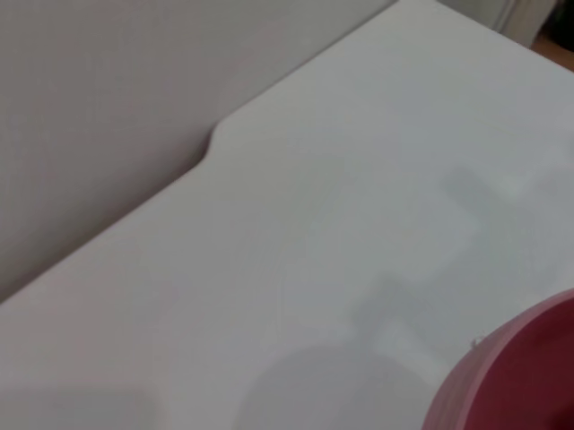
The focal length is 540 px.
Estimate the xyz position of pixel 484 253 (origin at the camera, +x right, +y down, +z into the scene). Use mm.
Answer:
(163, 29, 440)

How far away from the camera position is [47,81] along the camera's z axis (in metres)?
0.313

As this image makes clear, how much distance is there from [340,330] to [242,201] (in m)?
0.131

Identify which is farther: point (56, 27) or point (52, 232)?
point (52, 232)

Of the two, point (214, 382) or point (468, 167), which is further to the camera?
point (468, 167)

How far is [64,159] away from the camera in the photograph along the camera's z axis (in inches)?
14.20

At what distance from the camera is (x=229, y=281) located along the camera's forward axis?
38.7cm

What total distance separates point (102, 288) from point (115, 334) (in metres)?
0.037

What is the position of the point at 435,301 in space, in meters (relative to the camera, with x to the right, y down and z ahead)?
(0.113, 0.062, 0.402)

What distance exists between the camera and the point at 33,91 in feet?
1.017

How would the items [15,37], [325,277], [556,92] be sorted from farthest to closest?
[556,92]
[325,277]
[15,37]

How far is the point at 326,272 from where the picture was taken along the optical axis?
40.4cm

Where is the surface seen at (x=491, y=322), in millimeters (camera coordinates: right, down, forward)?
(152, 76, 399)

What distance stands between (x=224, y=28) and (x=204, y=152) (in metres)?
0.122

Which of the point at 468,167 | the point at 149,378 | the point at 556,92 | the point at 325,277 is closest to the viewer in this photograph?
the point at 149,378

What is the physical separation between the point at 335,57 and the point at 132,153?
0.269 m

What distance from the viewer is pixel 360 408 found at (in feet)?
1.124

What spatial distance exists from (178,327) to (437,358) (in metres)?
0.175

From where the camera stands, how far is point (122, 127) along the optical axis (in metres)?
0.390

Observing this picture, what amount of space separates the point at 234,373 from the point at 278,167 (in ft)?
0.621

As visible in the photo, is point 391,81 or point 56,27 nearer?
point 56,27

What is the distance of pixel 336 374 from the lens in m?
0.354

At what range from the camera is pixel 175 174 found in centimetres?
48.3
